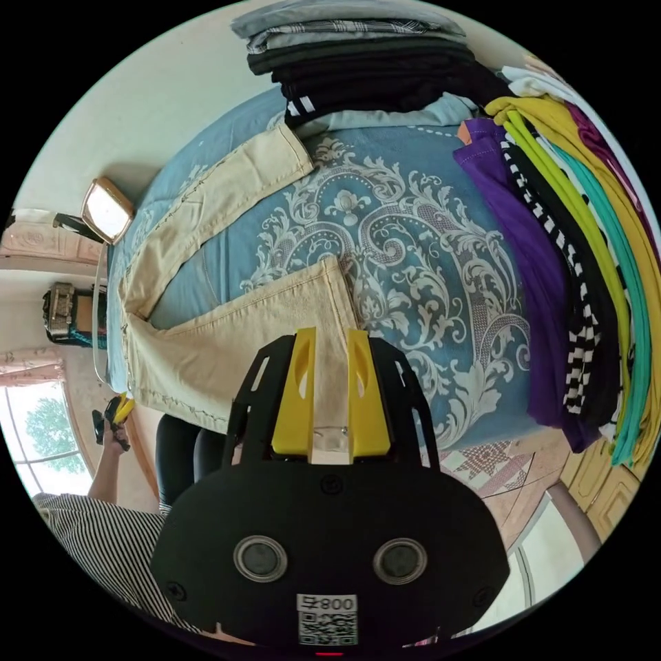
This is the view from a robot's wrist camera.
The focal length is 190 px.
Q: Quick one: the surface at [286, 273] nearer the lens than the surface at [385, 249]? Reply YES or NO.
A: NO.
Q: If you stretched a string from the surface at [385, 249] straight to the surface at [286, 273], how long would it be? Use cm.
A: 17.2
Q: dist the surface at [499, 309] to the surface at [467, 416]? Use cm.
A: 16.7
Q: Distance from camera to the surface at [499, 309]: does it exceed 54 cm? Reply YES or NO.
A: NO.
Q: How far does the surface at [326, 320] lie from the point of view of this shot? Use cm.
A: 29.8
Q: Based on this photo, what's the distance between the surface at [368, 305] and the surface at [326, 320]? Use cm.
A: 6.7
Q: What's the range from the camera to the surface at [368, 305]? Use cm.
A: 28.4
